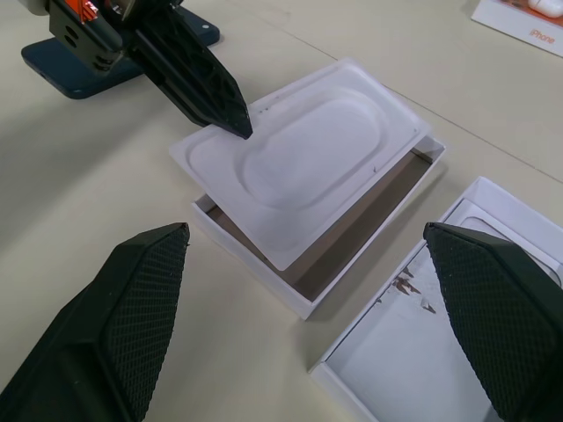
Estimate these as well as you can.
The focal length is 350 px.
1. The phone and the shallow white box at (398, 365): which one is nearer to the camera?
the shallow white box
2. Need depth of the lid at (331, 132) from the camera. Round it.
about 0.23 metres
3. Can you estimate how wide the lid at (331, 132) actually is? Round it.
about 0.09 metres
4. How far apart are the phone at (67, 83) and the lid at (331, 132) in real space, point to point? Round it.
about 0.20 metres
